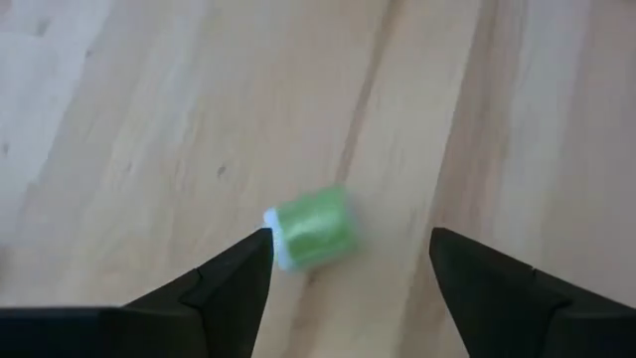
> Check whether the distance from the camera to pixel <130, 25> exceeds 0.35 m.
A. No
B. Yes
A.
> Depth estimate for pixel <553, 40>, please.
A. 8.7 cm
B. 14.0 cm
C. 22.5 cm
B.
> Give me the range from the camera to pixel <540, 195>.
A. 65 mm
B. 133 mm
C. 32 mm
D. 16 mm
B.
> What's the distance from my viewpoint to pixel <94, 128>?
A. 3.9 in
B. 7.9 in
B.
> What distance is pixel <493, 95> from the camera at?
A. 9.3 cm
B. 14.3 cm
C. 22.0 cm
B.
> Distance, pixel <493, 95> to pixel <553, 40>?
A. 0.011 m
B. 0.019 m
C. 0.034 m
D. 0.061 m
C.
